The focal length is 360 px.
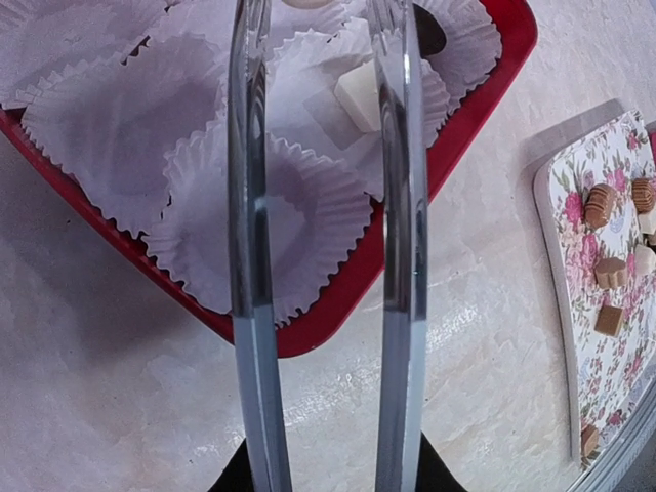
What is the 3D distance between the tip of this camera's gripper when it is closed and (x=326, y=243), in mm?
71

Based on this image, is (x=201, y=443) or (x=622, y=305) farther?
(x=622, y=305)

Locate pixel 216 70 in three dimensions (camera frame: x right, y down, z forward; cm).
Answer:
(-4.0, -6.4, 11.6)

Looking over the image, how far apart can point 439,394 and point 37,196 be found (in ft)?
0.710

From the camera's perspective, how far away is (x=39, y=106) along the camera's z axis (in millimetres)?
96

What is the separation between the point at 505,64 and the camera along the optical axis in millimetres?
134

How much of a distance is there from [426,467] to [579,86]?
0.300 meters

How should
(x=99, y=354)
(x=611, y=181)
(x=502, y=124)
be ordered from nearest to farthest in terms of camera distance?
(x=99, y=354), (x=502, y=124), (x=611, y=181)

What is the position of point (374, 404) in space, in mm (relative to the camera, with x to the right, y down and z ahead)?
(23, 78, 167)

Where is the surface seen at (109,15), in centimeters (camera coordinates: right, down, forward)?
(-9.4, -9.8, 11.2)

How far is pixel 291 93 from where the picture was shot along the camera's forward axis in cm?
14.5

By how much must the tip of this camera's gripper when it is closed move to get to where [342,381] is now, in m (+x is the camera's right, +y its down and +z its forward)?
(0.005, 0.012, 0.067)

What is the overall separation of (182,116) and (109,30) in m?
0.056

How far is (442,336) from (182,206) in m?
0.140

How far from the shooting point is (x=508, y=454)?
0.209 m

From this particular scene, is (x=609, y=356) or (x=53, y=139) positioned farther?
(x=609, y=356)

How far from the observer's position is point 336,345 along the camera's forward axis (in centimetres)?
15.9

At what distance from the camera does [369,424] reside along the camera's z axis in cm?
16.7

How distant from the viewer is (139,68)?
0.109m

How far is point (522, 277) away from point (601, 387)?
17.5cm

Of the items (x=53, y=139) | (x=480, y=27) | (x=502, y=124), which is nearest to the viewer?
(x=53, y=139)

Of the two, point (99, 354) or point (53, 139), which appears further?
point (99, 354)

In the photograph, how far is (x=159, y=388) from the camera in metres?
0.133

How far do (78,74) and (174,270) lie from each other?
81 mm

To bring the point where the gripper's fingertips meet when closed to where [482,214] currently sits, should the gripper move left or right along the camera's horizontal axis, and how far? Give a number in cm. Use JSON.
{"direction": "right", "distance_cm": 8.2}

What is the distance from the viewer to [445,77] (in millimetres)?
151

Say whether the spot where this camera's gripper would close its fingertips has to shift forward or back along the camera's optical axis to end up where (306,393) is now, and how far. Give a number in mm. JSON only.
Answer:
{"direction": "forward", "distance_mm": 61}
